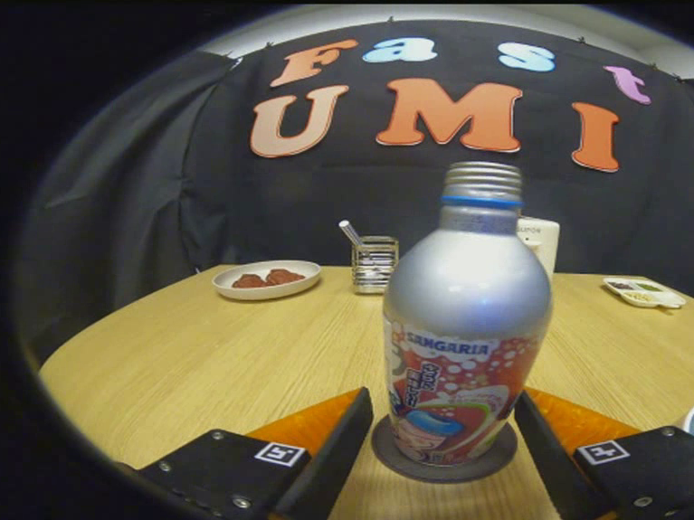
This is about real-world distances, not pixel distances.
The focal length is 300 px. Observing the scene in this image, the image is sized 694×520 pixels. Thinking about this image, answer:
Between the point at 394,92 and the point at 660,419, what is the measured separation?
86.8cm

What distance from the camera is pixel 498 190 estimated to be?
9.6cm

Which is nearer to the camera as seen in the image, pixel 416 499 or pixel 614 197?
pixel 416 499

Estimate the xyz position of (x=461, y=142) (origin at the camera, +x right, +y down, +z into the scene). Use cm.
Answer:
(25.8, -34.4, 64.3)

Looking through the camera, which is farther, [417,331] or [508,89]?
[508,89]

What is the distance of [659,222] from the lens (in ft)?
1.616

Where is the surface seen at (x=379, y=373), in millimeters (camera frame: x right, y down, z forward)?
(25, 116, 248)

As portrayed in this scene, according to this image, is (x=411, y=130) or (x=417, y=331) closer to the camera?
(x=417, y=331)

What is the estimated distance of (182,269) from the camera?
0.866 m

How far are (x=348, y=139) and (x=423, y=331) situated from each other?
28.72 inches

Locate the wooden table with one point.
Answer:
[211,363]

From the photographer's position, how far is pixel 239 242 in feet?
2.907

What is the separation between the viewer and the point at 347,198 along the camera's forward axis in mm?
753

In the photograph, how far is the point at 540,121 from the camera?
56.3 centimetres

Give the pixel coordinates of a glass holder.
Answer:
(375, 263)

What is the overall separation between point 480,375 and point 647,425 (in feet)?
0.623

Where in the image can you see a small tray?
(644, 290)

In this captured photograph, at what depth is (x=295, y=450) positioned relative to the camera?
7.7 cm

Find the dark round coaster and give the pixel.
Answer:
(443,469)

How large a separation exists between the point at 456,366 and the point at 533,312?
36 millimetres

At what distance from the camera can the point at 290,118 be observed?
2.454 ft

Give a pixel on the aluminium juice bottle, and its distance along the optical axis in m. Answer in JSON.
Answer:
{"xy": [469, 318], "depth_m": 0.090}
